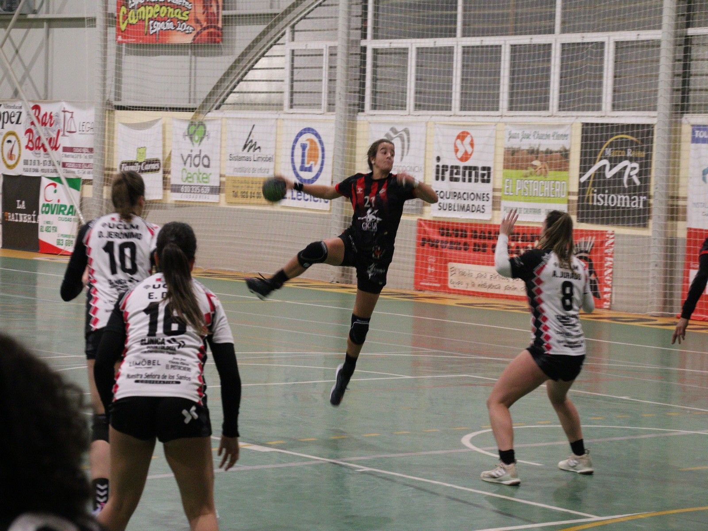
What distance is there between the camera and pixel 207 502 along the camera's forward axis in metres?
4.31

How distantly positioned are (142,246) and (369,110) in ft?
57.5

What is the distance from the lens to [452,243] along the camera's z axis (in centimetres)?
2198

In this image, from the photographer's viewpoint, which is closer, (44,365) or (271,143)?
(44,365)

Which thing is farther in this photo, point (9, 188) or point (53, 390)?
point (9, 188)

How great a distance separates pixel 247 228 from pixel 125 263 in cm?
1890

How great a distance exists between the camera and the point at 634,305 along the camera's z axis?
64.8ft

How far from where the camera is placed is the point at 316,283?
23375 millimetres

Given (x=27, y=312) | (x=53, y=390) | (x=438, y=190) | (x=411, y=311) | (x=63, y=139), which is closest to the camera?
(x=53, y=390)

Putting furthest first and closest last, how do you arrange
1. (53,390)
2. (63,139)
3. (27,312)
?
(63,139) > (27,312) > (53,390)

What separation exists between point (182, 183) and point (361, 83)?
18.0 ft

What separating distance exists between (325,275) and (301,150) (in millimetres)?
2970

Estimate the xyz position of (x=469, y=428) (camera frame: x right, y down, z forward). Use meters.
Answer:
(1.01, 1.43, 9.05)

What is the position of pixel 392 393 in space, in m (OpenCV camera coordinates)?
(0.40, 1.32, 10.66)

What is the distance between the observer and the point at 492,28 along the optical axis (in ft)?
71.3

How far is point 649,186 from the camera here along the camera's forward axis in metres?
19.5

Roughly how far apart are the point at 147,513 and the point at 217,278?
17.4m

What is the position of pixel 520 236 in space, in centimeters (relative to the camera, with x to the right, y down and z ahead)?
(341, -59, 2114)

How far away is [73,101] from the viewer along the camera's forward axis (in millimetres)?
27516

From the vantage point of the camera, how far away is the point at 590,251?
2025cm

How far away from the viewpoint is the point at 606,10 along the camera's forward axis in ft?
66.3

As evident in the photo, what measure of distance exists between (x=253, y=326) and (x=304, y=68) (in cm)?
1019
